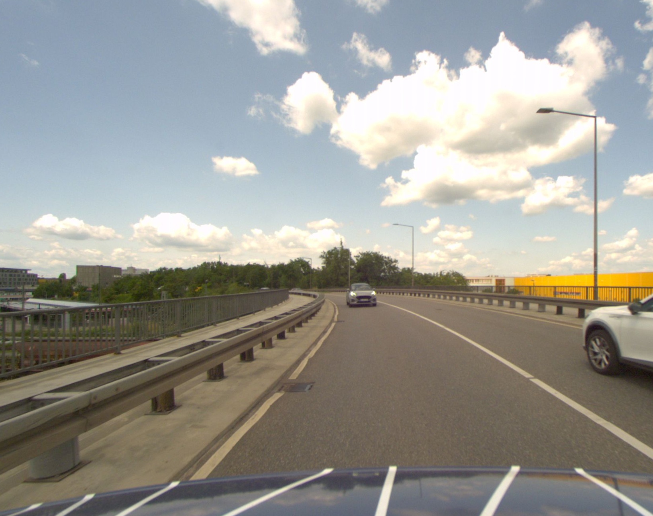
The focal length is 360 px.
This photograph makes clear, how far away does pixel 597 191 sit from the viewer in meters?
14.1

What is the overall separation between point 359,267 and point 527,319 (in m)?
65.7

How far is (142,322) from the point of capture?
29.0ft

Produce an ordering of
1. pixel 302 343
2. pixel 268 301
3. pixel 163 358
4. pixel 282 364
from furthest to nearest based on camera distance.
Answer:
pixel 268 301 > pixel 302 343 > pixel 163 358 > pixel 282 364

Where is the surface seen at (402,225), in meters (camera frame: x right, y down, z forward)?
(9.50, -4.01, 44.15)

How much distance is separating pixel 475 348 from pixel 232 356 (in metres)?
5.43

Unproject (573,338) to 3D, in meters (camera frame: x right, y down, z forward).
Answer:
(6.48, 2.09, 8.38)

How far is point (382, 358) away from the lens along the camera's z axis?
770 cm

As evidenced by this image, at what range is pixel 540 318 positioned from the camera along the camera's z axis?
12.1 m

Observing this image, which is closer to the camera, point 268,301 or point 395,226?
point 268,301

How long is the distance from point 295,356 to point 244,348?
247cm

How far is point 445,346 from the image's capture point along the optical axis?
8400 mm

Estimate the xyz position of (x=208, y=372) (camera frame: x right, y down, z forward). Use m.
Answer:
(-1.47, 1.48, 4.94)

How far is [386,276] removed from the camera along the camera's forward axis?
7545 cm

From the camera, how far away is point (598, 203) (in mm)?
13998

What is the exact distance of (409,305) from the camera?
2390 centimetres

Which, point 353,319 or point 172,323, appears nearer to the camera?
point 172,323

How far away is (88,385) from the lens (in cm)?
622

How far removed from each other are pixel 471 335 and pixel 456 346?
1789 mm

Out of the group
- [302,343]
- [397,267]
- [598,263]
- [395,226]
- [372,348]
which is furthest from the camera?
[397,267]

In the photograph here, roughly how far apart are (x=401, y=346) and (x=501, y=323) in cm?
546

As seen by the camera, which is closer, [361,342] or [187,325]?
[361,342]

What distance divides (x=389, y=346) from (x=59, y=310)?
329ft
